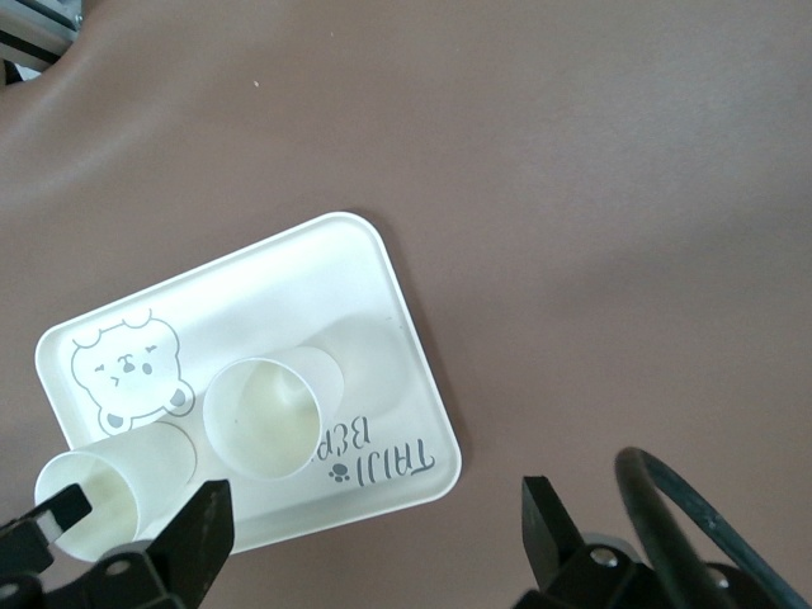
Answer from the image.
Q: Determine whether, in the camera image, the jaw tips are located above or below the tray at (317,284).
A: below
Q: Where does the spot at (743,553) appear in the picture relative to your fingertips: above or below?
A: below
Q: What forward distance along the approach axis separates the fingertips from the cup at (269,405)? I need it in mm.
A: 200 mm
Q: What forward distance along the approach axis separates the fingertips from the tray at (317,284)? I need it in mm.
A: 207 mm
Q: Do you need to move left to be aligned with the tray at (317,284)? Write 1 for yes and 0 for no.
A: 1
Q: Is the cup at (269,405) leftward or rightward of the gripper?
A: left
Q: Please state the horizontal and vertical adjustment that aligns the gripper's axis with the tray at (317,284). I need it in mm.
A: left by 54 mm; up by 52 mm
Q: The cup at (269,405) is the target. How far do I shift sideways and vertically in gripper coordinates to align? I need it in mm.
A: left by 91 mm; down by 37 mm
